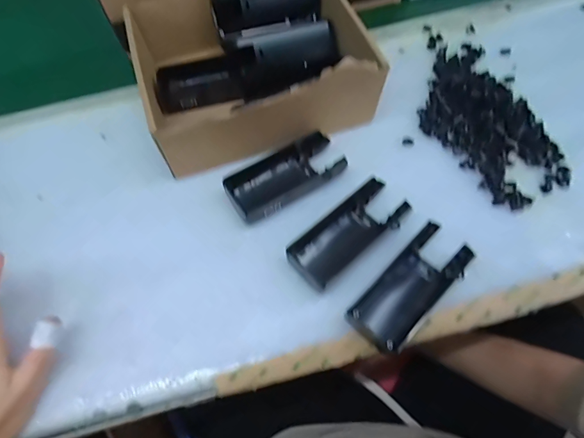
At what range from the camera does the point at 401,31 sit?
439 millimetres

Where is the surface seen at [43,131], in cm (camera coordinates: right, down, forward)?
(-26.8, -9.4, 37.5)

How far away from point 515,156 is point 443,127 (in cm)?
6.9

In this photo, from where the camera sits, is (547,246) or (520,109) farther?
(520,109)

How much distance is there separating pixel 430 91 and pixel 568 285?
221mm

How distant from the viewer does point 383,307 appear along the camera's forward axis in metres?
0.295

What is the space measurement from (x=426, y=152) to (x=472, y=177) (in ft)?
0.154

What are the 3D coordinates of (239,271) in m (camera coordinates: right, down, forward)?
(-0.046, 0.044, 0.308)

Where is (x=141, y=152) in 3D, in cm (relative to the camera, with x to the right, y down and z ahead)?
(-15.4, -6.8, 36.1)

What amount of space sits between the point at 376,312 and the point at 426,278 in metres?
0.050

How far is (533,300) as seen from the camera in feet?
0.980

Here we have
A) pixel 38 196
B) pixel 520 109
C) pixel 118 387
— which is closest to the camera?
pixel 118 387

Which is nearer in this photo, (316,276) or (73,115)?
(316,276)

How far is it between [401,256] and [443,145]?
0.130 metres

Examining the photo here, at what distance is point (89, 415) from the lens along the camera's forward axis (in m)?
0.259

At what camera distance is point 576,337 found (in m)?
0.550

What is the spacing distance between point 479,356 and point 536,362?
0.054 m

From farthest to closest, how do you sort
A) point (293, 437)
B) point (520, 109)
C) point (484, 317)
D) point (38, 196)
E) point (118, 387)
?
point (293, 437) → point (520, 109) → point (38, 196) → point (484, 317) → point (118, 387)

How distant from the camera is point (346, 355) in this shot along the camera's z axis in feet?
0.926

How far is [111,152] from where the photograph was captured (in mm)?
363

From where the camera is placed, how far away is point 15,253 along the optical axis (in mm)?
309

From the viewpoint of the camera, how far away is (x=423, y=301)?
0.296 m
